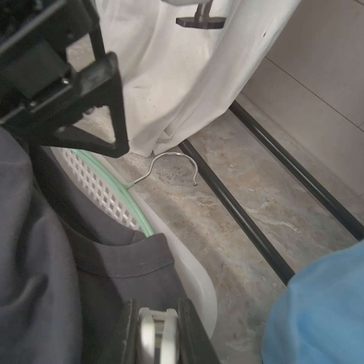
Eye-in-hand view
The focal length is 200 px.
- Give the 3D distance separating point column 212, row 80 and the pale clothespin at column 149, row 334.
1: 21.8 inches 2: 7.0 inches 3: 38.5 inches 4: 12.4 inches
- 4
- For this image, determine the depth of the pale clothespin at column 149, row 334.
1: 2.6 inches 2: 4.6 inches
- 1
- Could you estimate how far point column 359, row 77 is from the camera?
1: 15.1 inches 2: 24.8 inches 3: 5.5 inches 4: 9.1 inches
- 1
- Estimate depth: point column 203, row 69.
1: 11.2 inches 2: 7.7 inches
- 1
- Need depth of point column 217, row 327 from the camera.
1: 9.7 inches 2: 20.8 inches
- 1
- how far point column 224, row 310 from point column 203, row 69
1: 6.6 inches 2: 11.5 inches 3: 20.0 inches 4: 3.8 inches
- 2
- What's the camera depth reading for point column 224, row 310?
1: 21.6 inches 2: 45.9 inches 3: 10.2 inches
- 3
